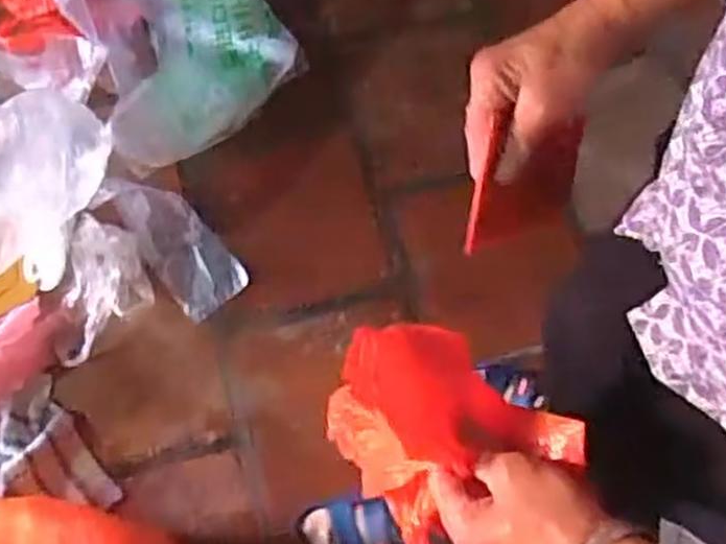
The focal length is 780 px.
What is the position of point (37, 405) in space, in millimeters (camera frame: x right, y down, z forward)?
(-490, 196, 1163)

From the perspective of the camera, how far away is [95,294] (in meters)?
1.160

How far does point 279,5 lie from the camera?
1.541 meters

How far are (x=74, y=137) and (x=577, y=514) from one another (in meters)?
0.937

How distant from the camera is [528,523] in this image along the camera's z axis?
0.456 meters

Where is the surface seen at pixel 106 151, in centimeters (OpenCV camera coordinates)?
(-39.6, -18.5, 114.9)

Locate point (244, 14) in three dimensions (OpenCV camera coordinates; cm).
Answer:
(-20.5, -44.6, 128.4)

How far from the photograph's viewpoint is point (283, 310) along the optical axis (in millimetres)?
1263

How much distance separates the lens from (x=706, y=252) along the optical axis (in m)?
0.353

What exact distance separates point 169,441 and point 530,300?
60.4 centimetres

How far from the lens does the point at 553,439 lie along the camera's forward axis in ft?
1.621

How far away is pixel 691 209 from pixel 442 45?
1330mm

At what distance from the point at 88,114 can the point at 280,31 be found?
374 millimetres

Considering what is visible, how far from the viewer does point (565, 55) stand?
471 mm

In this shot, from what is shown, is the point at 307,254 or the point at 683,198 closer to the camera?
the point at 683,198

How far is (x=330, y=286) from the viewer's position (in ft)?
4.228

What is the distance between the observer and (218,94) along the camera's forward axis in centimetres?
128.3

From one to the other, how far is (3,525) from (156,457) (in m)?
0.253

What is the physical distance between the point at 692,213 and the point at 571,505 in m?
0.170
